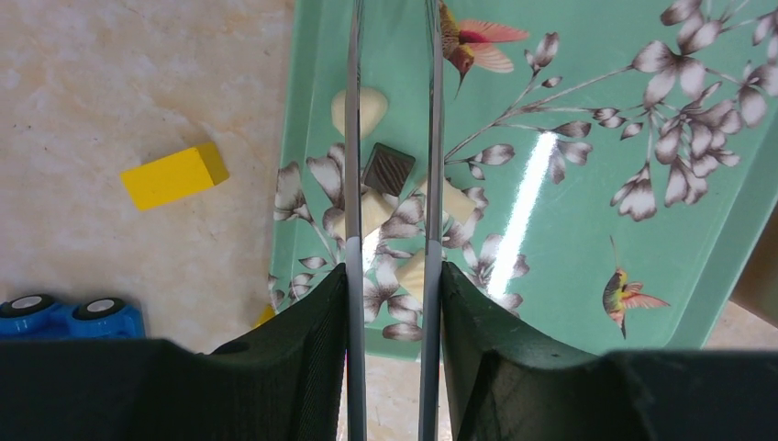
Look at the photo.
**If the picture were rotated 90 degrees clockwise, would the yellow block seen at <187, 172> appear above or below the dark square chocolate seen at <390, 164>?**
Above.

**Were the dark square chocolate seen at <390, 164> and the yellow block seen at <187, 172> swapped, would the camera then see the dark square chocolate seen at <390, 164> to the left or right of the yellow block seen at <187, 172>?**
Left.

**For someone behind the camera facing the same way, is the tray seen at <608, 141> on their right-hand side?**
Yes.

